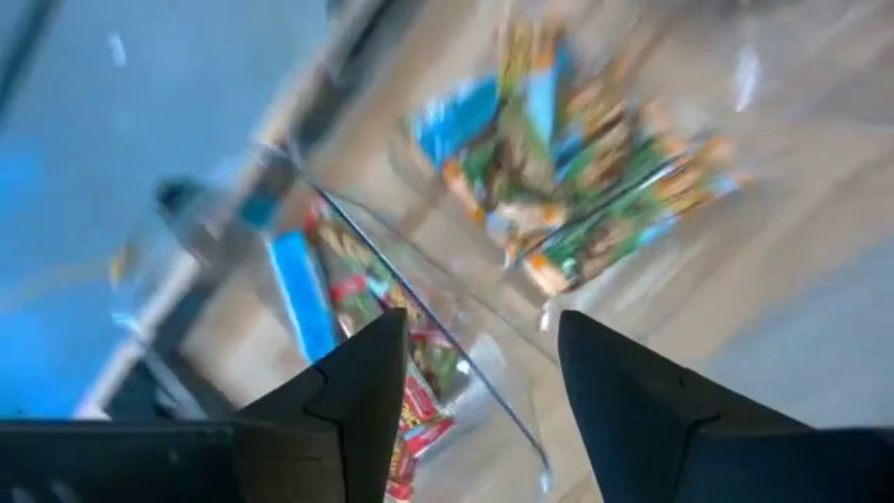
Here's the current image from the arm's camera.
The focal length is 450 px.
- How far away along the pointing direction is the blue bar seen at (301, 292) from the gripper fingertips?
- Approximately 20.0 centimetres.
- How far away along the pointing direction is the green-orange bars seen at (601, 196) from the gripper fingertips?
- Approximately 17.4 centimetres.
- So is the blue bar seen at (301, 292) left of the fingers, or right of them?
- left
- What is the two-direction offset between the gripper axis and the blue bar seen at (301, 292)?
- Shift 11.9 centimetres to the left and 8.2 centimetres down.
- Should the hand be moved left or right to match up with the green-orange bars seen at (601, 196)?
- The answer is right.
